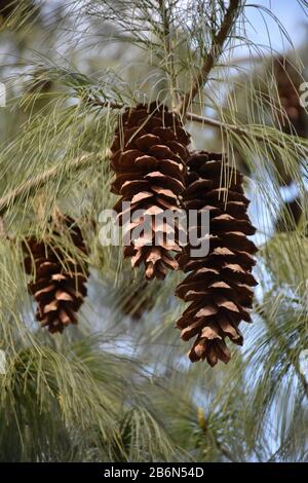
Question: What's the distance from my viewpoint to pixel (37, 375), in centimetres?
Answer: Around 128.6cm

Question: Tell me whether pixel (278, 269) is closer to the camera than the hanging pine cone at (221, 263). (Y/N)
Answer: N

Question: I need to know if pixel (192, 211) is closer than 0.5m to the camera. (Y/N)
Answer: N

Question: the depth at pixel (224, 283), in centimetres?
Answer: Around 106.1cm

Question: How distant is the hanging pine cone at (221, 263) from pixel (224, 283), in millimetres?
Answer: Around 18mm

